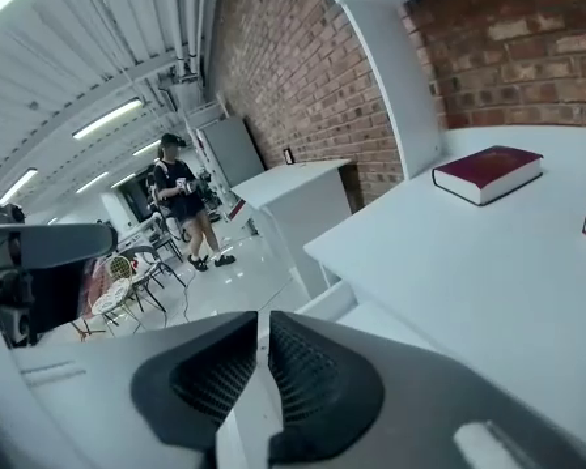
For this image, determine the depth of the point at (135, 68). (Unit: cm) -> approx. 154.4 centimeters
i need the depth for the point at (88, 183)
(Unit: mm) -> approx. 2833 millimeters
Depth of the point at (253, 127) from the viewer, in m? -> approx. 2.076 meters
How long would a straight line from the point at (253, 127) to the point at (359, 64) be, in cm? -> approx. 170.4 centimeters
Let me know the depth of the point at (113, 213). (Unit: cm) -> approx. 333.0 centimeters
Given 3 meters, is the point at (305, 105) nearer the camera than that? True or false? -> true
